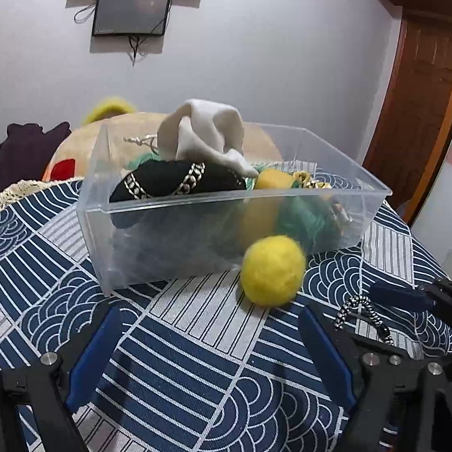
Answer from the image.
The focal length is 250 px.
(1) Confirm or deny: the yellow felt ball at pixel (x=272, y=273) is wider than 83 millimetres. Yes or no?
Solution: No.
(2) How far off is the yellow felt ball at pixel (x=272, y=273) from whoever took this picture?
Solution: 14.9 centimetres.
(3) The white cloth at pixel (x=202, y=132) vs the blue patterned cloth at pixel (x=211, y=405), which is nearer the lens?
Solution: The blue patterned cloth.
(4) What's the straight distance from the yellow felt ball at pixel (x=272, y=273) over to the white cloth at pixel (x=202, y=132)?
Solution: 9.6 centimetres.
